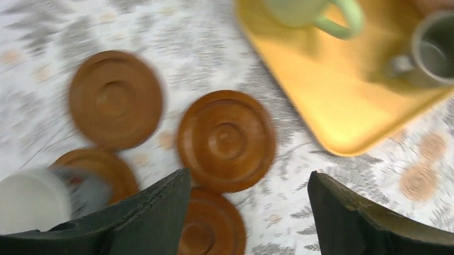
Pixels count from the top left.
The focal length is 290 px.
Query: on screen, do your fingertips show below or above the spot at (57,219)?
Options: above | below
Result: above
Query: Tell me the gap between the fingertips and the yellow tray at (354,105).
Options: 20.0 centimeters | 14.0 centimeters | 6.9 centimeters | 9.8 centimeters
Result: 20.0 centimeters
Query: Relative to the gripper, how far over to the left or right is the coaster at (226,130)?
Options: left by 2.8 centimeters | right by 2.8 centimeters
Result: left by 2.8 centimeters
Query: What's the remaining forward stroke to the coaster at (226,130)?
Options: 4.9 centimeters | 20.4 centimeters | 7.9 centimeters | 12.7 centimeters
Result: 12.7 centimeters
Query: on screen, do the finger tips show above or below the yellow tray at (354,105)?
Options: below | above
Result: below
